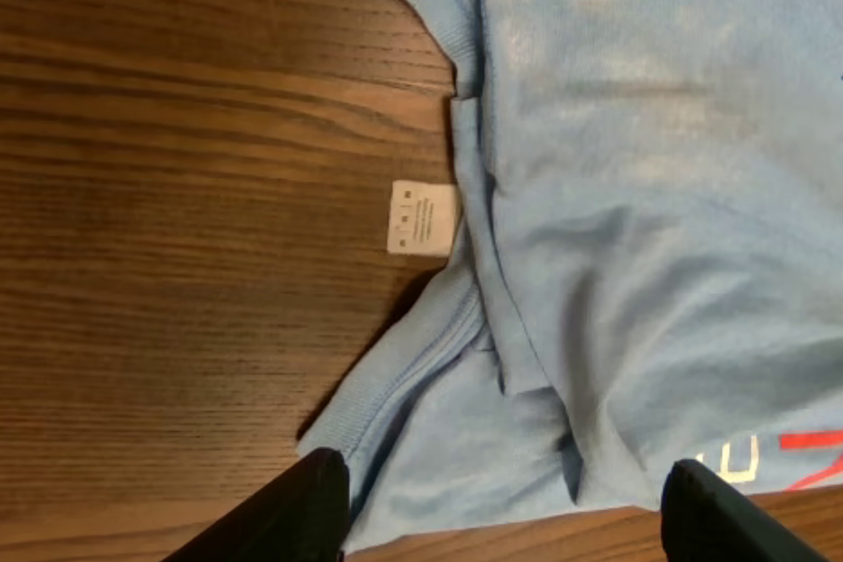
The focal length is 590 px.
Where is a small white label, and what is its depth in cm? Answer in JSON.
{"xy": [426, 202], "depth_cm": 20.3}
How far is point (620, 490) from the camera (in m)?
0.24
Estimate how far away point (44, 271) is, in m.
0.18
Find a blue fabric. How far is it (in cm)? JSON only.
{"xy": [766, 152], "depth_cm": 22.8}
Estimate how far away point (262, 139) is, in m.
0.18
